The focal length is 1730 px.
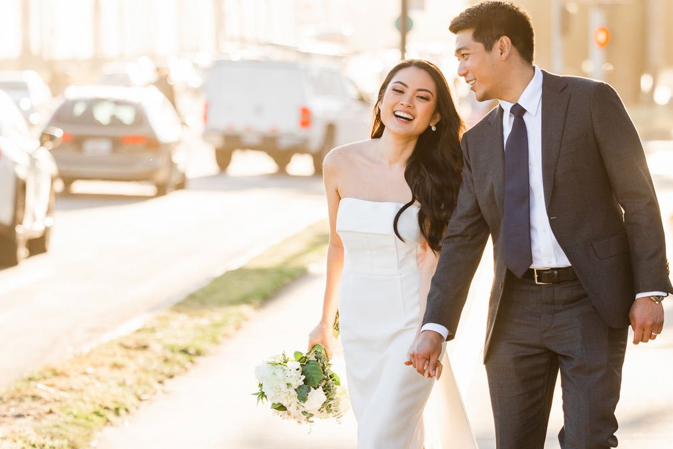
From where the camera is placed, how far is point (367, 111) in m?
35.1

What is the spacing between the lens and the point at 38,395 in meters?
9.03

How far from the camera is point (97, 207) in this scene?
2416 cm

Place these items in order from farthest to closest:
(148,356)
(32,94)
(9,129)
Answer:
(32,94)
(9,129)
(148,356)

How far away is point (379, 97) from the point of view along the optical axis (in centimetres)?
557

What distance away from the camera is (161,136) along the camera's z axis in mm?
25845

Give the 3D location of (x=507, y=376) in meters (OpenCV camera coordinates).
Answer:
(0.52, 0.46, 5.26)

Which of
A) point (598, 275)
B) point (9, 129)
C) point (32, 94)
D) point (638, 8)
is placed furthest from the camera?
point (638, 8)

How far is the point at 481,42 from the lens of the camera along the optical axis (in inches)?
204

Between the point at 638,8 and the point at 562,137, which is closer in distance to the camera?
the point at 562,137

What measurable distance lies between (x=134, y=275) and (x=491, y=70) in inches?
434

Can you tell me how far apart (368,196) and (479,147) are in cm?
43

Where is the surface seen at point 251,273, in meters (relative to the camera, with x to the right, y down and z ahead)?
(-0.75, 0.44, 15.31)

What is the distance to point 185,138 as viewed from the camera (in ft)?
90.9

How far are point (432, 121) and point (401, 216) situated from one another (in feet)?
1.09

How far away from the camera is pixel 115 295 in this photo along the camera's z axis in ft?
47.3

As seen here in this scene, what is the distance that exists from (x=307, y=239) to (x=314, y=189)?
1023 centimetres

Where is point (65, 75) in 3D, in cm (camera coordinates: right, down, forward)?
(-996, -550, 6427)

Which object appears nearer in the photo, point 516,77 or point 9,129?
point 516,77

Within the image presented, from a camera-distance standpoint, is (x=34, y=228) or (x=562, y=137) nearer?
(x=562, y=137)

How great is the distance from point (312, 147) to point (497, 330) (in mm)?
26538

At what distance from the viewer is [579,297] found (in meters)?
5.13

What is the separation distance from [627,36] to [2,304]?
52.4 m
